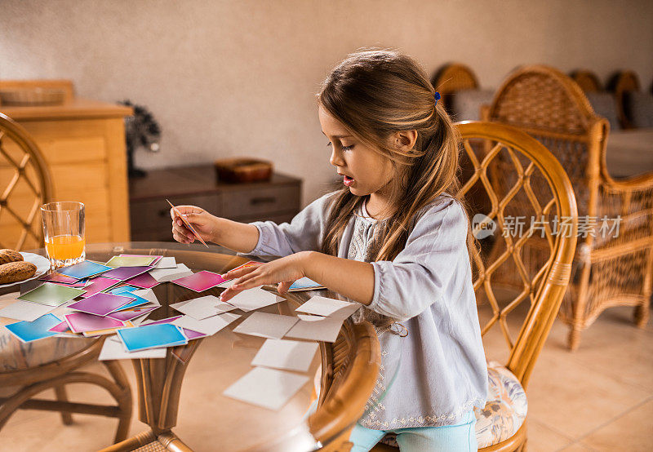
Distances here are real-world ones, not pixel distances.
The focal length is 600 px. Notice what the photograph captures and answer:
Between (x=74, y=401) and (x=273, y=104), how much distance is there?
96.3 inches

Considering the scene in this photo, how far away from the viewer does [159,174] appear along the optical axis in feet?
9.59

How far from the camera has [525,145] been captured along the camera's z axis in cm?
125

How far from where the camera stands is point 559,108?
2.26 meters

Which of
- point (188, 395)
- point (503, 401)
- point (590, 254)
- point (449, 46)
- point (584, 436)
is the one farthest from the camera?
point (449, 46)

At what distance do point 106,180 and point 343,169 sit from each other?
149 centimetres

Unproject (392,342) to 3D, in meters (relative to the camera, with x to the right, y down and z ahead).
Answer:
(0.11, 0.20, 1.02)

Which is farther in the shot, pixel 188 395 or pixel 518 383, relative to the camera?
pixel 518 383

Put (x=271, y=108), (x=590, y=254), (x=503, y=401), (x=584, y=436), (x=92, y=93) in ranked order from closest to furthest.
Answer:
(x=503, y=401), (x=584, y=436), (x=590, y=254), (x=92, y=93), (x=271, y=108)

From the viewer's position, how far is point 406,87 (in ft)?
3.28

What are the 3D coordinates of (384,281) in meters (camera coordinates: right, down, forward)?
(0.09, 0.08, 0.89)

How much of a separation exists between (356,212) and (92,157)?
138cm

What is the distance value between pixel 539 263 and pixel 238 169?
1.38 m

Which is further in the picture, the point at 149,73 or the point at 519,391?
the point at 149,73

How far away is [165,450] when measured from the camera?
1.02 metres

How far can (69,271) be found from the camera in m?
1.05

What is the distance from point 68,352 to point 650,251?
2.50 metres

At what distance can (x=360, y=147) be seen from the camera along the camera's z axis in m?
1.01

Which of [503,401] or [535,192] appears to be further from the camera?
[535,192]

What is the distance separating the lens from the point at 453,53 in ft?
13.4

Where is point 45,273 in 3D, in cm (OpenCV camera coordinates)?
(-49, 8, 104)

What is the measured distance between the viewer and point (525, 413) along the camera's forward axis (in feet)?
3.60

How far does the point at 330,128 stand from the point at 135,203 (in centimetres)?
164
